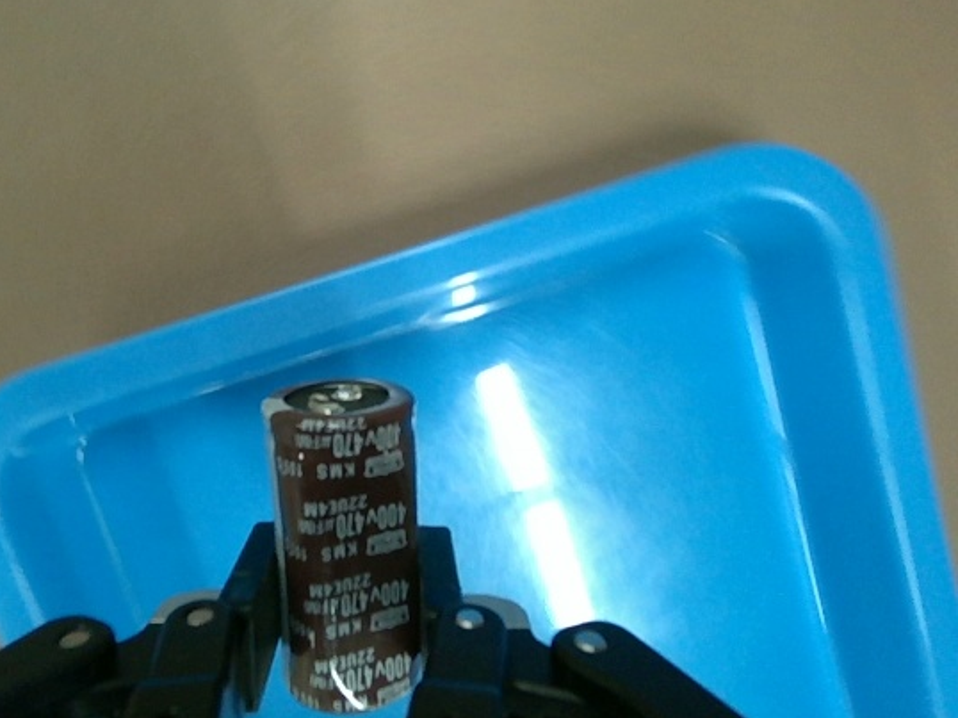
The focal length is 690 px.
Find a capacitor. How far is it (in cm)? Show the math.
Location: (342, 535)
Edge pixels: (335, 380), (367, 710)
Span in the image = √((367 - 335)² + (710 - 380)²) = 332 px
Real span ≈ 6.3 cm
Distance = focal length × real span / span in the image = 690 × 6.3 / 332 = 13.1 cm
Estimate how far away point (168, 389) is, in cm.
18.3
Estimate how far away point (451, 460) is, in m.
0.217
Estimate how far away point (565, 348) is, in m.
0.215
